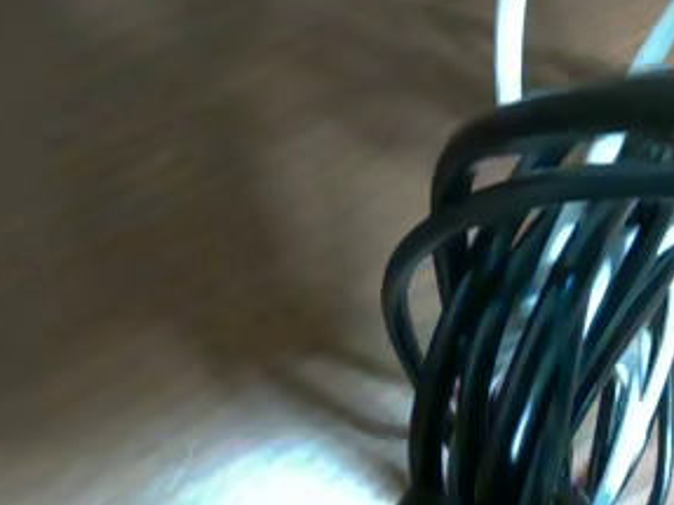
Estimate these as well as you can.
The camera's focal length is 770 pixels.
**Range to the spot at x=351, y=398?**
15.3 centimetres

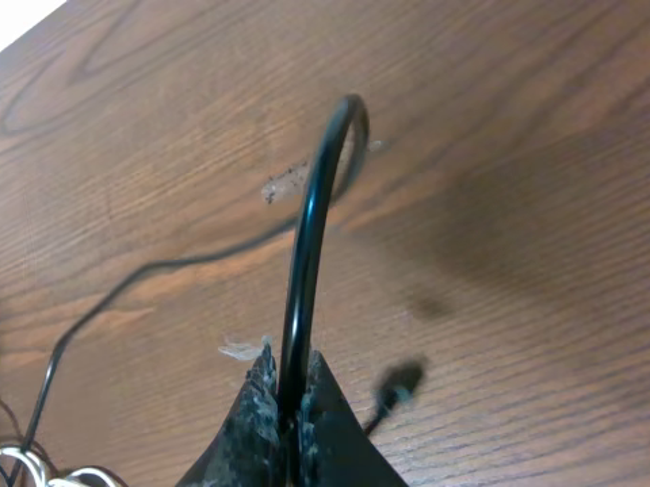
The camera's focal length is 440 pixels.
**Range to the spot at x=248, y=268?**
27.2 centimetres

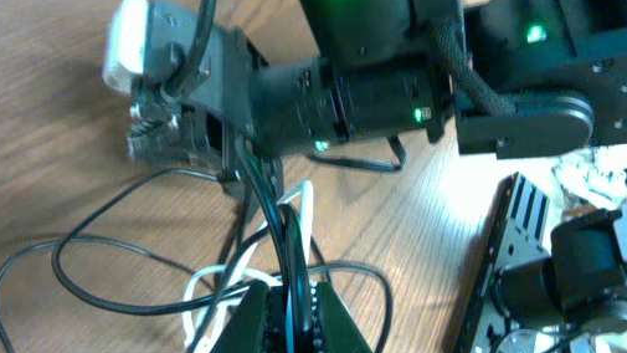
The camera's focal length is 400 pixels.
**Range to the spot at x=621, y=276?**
31.8 centimetres

